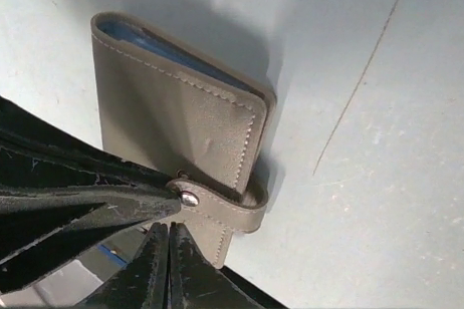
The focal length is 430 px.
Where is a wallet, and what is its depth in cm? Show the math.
Pixel: (187, 110)
Opposite edges: (91, 22), (266, 202)
Size in pixels = √((266 - 91)² + (202 - 22)²) = 251 px
Real size ≈ 9.6 cm
Distance from the camera = focal length × real size / size in pixels = 430 × 9.6 / 251 = 16.4 cm
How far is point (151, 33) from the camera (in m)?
0.160
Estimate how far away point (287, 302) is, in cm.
21.7
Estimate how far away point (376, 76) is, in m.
0.118
